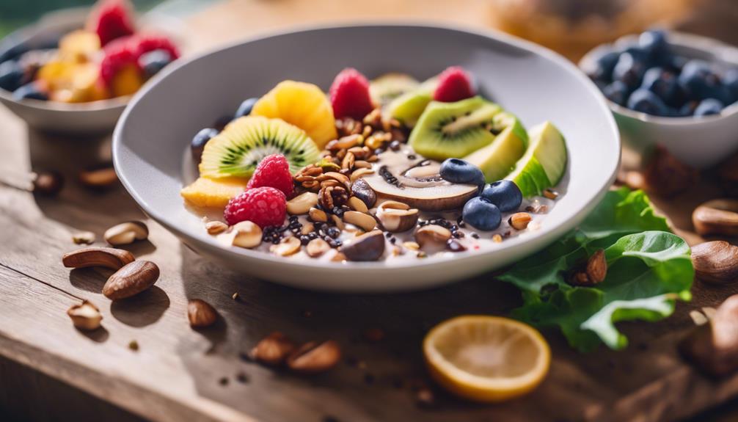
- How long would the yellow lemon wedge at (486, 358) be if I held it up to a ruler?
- Approx. 4.5 centimeters
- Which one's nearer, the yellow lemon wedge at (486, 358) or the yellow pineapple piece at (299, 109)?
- The yellow lemon wedge
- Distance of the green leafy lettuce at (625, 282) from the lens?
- Approx. 39.5 centimeters
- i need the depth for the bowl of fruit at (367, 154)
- Approx. 44.7 centimeters
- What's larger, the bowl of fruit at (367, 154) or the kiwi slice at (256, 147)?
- The bowl of fruit
